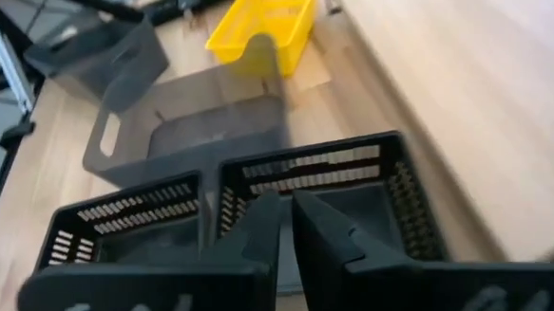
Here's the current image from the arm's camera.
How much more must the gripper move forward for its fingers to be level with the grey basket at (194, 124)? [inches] 11.0 in ahead.
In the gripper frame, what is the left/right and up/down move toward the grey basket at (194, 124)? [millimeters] You'd move 94 mm to the left and 56 mm down.
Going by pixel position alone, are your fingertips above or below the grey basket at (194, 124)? In the image, the fingertips are below the grey basket at (194, 124).
